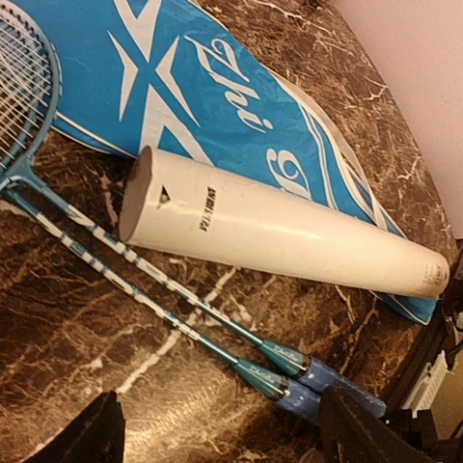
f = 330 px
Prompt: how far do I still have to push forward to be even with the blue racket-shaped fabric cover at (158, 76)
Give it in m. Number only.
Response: 0.238

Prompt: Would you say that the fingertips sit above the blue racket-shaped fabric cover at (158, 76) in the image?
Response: no

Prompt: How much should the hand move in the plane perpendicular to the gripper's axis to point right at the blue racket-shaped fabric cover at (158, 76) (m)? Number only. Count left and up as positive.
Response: 0.054, 0.104

